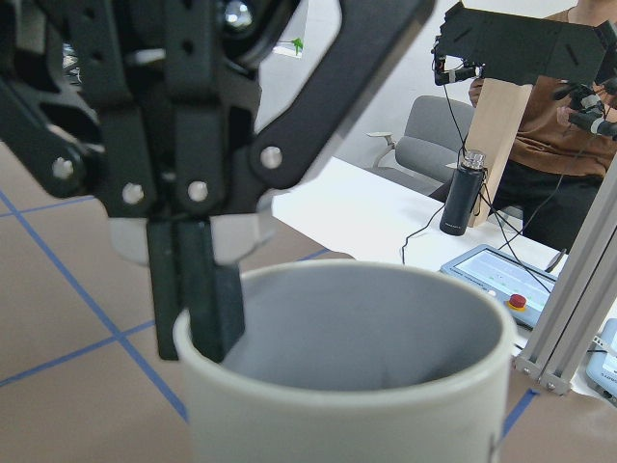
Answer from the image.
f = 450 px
Range to the spot at pixel (x=523, y=67) in cm? Return JSON. -> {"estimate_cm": 106.8}
Give me the range from the camera to the spot at pixel (x=539, y=356). (in cm) Return JSON. -> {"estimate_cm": 57.2}
Compare the depth of the spot at pixel (x=493, y=238) and the spot at pixel (x=76, y=294). Which is farther? Return JSON. -> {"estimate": "spot at pixel (x=493, y=238)"}
Would you say the spot at pixel (x=96, y=39) or the spot at pixel (x=67, y=293) is farther from the camera? Return JSON. -> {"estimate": "spot at pixel (x=67, y=293)"}
Is the spot at pixel (x=525, y=440) at less than 30 centimeters from the camera? Return JSON. -> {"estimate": false}
